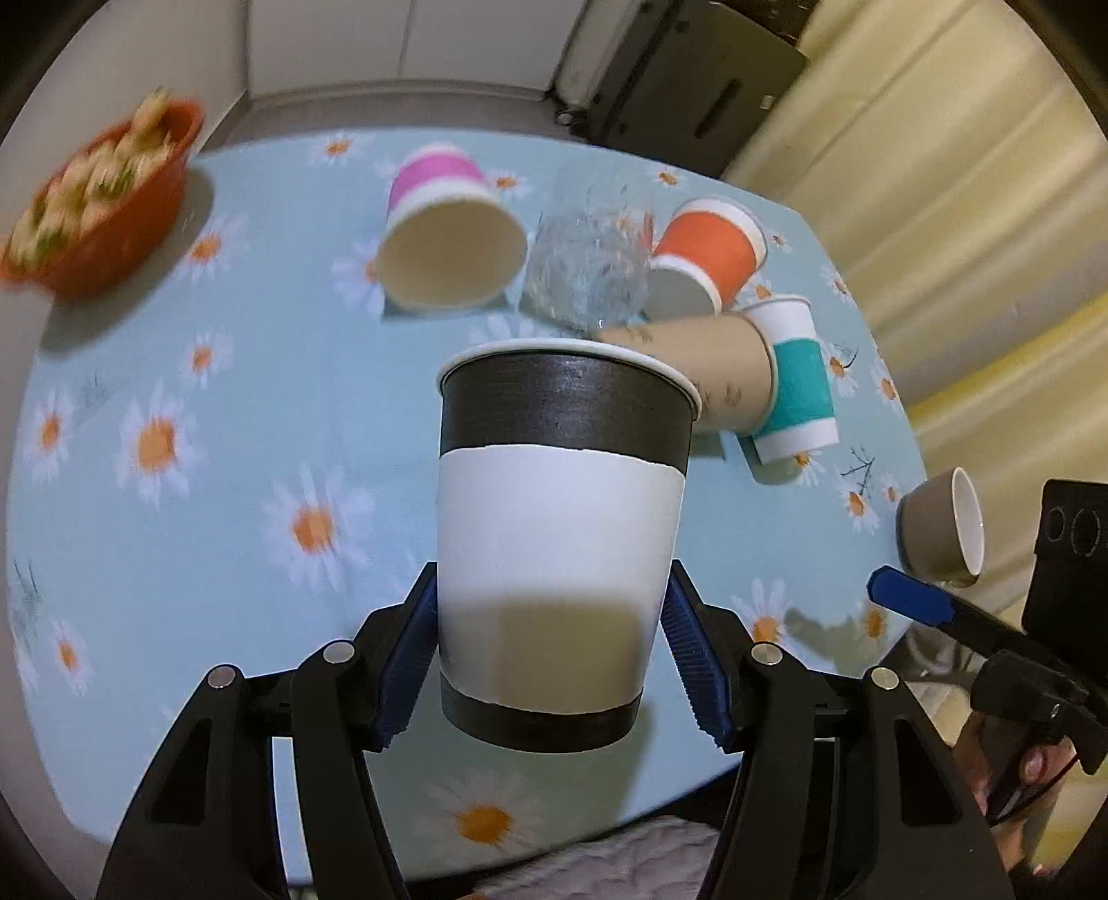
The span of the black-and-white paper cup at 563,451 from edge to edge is 5.5 centimeters.
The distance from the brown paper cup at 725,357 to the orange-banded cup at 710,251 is 8.8 centimeters.
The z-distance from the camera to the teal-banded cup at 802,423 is 21.3 centimeters.
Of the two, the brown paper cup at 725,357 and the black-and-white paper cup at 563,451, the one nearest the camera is the black-and-white paper cup.
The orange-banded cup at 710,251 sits 22.6 centimeters from the camera.
